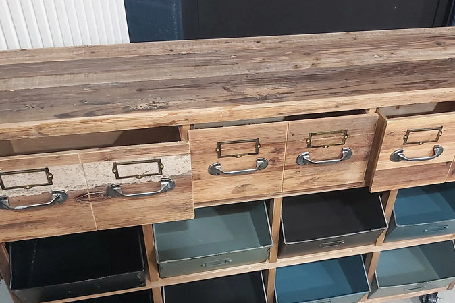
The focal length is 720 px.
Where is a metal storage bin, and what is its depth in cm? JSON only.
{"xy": [77, 264], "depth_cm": 169.0}
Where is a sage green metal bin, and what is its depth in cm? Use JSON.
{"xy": [213, 239], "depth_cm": 174.3}
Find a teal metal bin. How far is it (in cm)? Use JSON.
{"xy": [437, 210], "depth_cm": 188.1}
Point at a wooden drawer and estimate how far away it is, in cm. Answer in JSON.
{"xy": [78, 181], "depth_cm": 138.7}
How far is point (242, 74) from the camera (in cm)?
153.8
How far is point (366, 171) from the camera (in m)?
1.614
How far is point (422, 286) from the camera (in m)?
1.911
